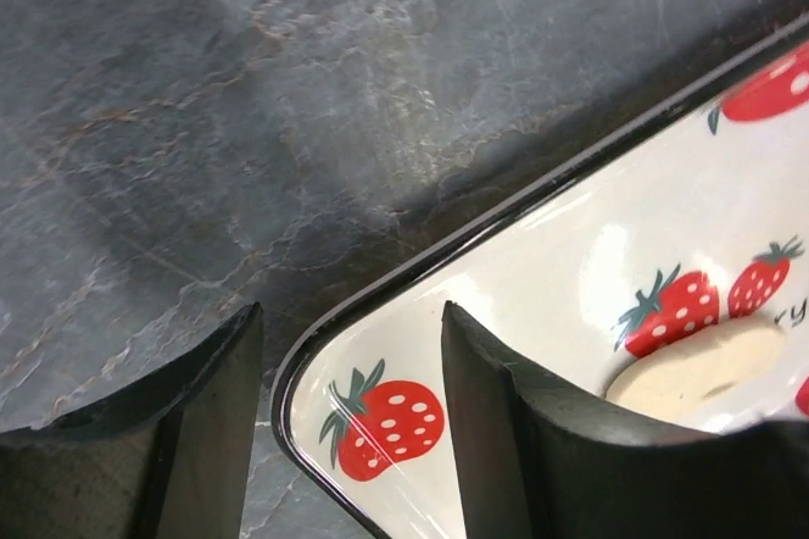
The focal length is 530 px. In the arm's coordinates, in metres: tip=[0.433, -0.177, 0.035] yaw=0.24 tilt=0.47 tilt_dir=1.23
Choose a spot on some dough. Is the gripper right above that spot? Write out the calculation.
Dough: at (730, 353)
Spot straight below the gripper: (336, 275)
Error right in the picture ≈ 0.185 m
Error up in the picture ≈ -0.072 m
Picture right, in the arm's axes = (cos(yaw), sin(yaw)) = (cos(0.24), sin(0.24)) = (0.971, 0.238)
Picture up, in the arm's axes = (-sin(yaw), cos(yaw)) = (-0.238, 0.971)
Move = error right · picture right + error up · picture up = 0.185 · (0.971, 0.238) + (-0.072) · (-0.238, 0.971) = (0.197, -0.026) m
Target = tip + move = (0.433, -0.177) + (0.197, -0.026) = (0.630, -0.203) m
Distance to move = √(0.197² + (-0.026)²) = 0.199 m
Lined up (within 0.02 m)? 0.199 ≥ 0.02, so no
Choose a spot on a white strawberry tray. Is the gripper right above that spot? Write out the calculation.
White strawberry tray: at (706, 237)
Spot straight below the gripper: (336, 275)
Error right in the picture ≈ 0.150 m
Error up in the picture ≈ -0.008 m, after correcting for the viewing angle (in raw pixels, the point is above the landing spot)
Picture right, in the arm's axes = (cos(yaw), sin(yaw)) = (cos(0.24), sin(0.24)) = (0.971, 0.238)
Picture up, in the arm's axes = (-sin(yaw), cos(yaw)) = (-0.238, 0.971)
Move = error right · picture right + error up · picture up = 0.150 · (0.971, 0.238) + (-0.008) · (-0.238, 0.971) = (0.148, 0.028) m
Target = tip + move = (0.433, -0.177) + (0.148, 0.028) = (0.581, -0.149) m
Distance to move = √(0.148² + 0.028²) = 0.151 m
Lined up (within 0.02 m)? 0.151 ≥ 0.02, so no
